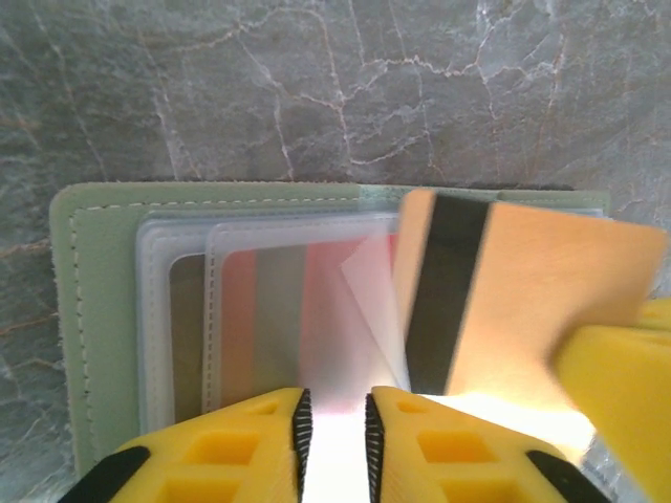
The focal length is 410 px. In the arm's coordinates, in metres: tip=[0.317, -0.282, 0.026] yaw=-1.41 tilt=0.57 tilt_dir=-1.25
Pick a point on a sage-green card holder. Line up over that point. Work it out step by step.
Sage-green card holder: pixel (96, 217)
Where the gripper would land: (328, 397)
Offset right in the picture ≈ -0.038 m
Offset up in the picture ≈ 0.048 m
Picture right, in the arm's axes = (cos(yaw), sin(yaw)) = (cos(-1.41), sin(-1.41)) = (0.160, -0.987)
Picture up, in the arm's axes = (-sin(yaw), cos(yaw)) = (0.987, 0.160)
Move = offset right · picture right + offset up · picture up = -0.038 · (0.160, -0.987) + 0.048 · (0.987, 0.160) = (0.041, 0.045) m
New position = tip + move = (0.317, -0.282) + (0.041, 0.045) = (0.358, -0.237) m
Distance to move = √(0.041² + 0.045²) = 0.061 m
Already lined up (within 0.02 m)? 0.061 ≥ 0.02, so no
